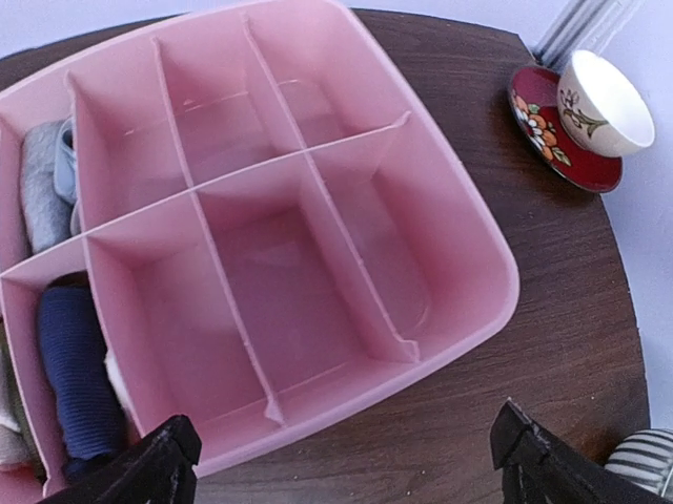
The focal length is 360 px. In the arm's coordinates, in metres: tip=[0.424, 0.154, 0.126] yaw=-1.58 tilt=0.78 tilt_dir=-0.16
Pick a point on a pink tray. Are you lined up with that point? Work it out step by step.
Pink tray: pixel (292, 251)
Going straight down, the gripper lands at: (334, 426)
Gap right in the picture ≈ -0.017 m
Gap up in the picture ≈ 0.098 m
Picture right, in the arm's axes = (cos(yaw), sin(yaw)) = (cos(-1.58), sin(-1.58)) = (-0.009, -1.000)
Picture up, in the arm's axes = (-sin(yaw), cos(yaw)) = (1.000, -0.009)
Move = gap right × picture right + gap up × picture up = -0.017 × (-0.009, -1.000) + 0.098 × (1.000, -0.009) = (0.098, 0.016) m
New position = tip + move = (0.424, 0.154) + (0.098, 0.016) = (0.522, 0.170) m
Distance to move = √(0.098² + 0.016²) = 0.099 m
Lined up (within 0.02 m)? 0.099 ≥ 0.02, so no
